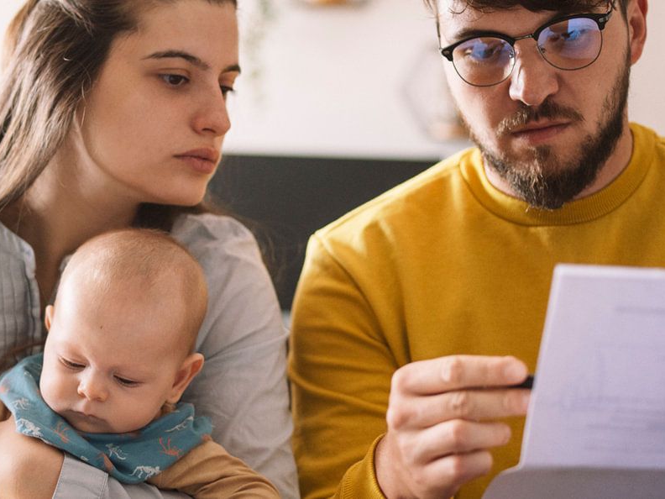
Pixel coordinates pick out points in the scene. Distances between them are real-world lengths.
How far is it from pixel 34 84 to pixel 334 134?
1.91 meters

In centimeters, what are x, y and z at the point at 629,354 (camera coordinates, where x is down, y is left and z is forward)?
(8, -22, 89)

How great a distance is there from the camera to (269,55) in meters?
3.25

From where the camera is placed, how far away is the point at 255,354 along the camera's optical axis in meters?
1.39

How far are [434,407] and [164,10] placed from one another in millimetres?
622

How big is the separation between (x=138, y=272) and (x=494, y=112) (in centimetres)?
49

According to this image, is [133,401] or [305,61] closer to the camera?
[133,401]

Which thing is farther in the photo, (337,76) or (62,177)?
(337,76)

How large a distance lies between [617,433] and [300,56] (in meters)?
2.44

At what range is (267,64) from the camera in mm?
3261

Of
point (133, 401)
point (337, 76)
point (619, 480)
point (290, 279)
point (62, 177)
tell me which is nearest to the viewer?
point (619, 480)

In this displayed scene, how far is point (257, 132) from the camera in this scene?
3.30m

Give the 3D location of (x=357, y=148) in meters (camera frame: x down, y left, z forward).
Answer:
(-0.29, -0.07, 3.26)

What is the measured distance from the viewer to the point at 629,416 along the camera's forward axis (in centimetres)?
93

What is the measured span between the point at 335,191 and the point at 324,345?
44.1 inches

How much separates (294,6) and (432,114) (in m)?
0.50

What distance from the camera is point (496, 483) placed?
38.6 inches

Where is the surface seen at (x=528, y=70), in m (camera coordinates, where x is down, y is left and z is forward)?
(-0.21, -0.23, 1.37)

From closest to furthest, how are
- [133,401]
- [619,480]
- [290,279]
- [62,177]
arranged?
[619,480], [133,401], [62,177], [290,279]

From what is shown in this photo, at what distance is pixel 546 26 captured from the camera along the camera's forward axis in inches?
53.4

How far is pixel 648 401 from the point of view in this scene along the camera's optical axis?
923mm

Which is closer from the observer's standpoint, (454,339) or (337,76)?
(454,339)

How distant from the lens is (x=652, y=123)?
122 inches
